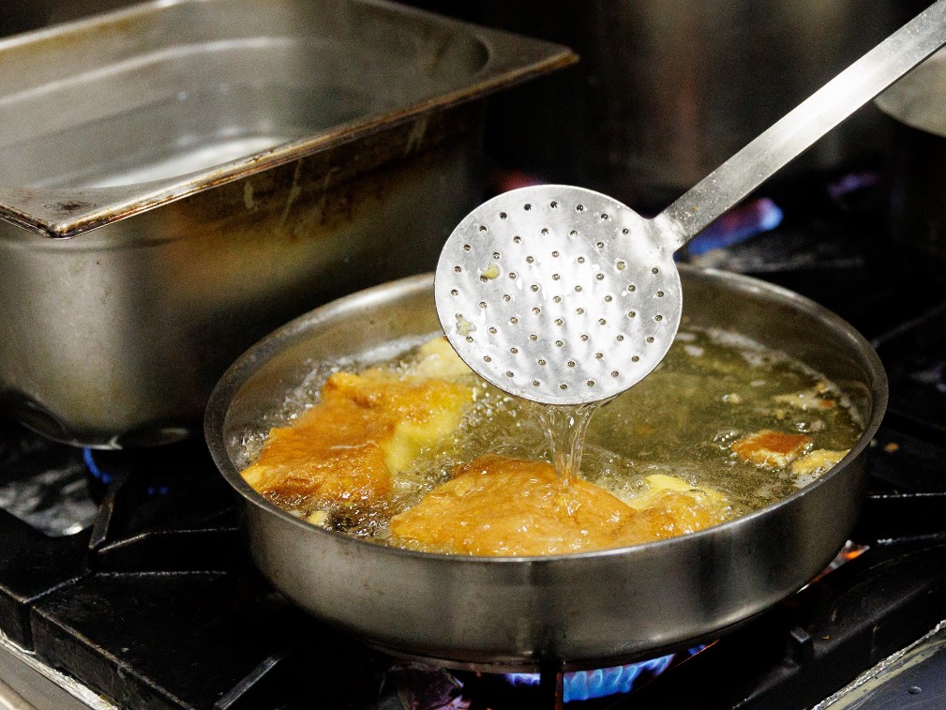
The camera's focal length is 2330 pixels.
[request] Identify whichever of the surface at <397, 158> and the stainless steel frying pan lies farther from the camera.
[reply] The surface at <397, 158>
[request] Quick one: depth of the surface at <60, 390>?
[reply] ~1.21 m
[request] Need depth of the surface at <736, 426> from the camera.
[reply] ~1.24 m
[request] For this image, determine the depth of the surface at <751, 466>.
[reply] ~1.20 m
[request] Distance, the surface at <751, 466> to the stainless steel frying pan at <546, 587>?
[reply] ~0.20 m
[request] Give me the direct distance from the surface at <736, 426> to the surface at <60, 390>.
[reply] ~0.35 m
